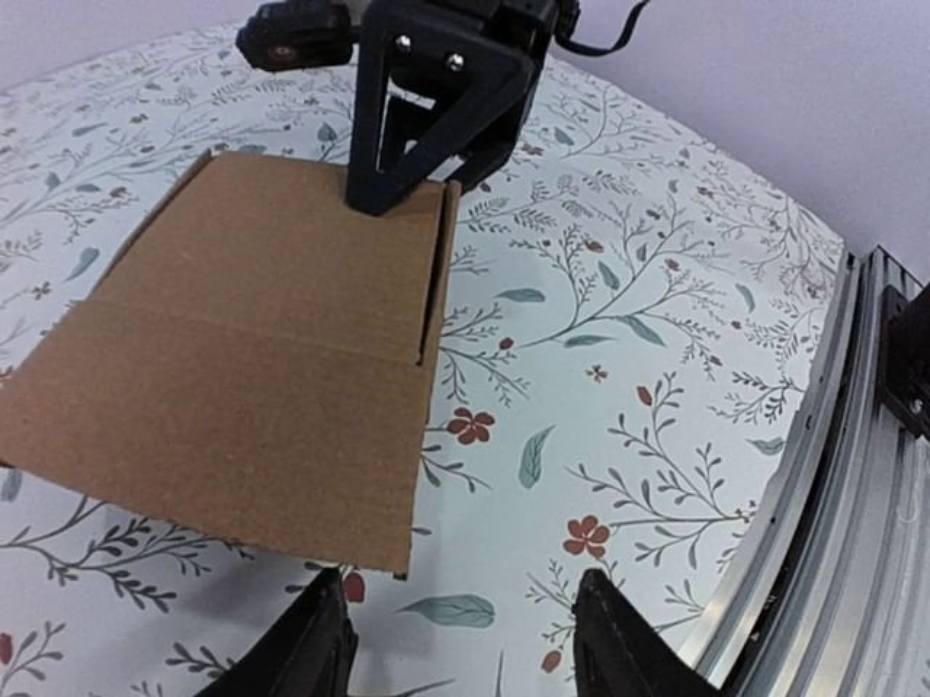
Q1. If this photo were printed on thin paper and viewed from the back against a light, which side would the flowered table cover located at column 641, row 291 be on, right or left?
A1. Left

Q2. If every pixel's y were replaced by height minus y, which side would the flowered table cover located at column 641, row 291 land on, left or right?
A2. Right

